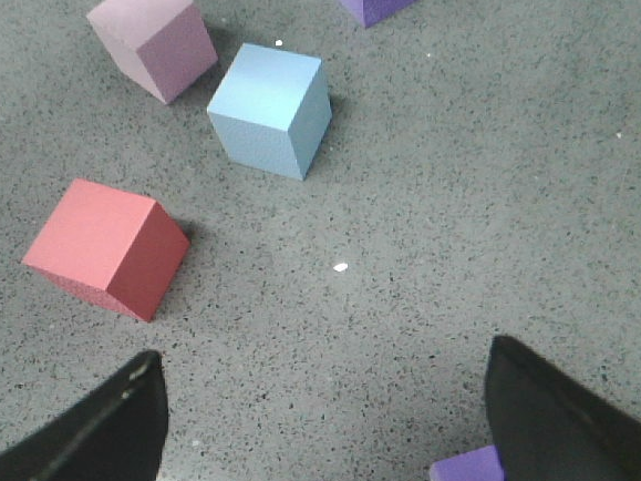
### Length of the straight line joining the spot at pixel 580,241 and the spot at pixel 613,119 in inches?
4.0 inches.

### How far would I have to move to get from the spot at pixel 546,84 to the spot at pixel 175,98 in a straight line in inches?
11.4 inches.

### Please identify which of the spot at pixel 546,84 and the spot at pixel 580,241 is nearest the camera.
The spot at pixel 580,241.

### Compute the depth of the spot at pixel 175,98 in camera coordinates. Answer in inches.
17.6 inches.

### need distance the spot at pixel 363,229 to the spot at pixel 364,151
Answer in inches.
2.6 inches.

